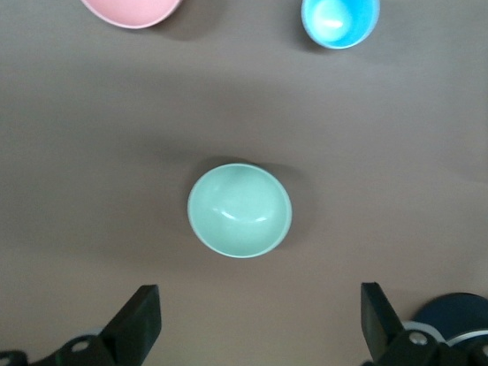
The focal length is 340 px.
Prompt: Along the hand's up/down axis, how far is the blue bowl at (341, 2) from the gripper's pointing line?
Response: About 225 mm up.

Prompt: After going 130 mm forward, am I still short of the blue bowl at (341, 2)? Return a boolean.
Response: true

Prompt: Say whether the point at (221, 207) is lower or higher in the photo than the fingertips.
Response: The point at (221, 207) is higher in the photo.

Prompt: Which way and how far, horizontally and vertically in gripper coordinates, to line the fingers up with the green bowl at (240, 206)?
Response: It's 50 mm left and 42 mm down.

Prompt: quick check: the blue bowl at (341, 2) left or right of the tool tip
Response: Right, as far as I can tell.

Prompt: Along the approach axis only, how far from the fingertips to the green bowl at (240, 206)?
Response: About 334 mm, forward only.

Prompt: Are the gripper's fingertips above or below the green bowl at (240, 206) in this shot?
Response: In the shot, the gripper's fingertips are below the green bowl at (240, 206).

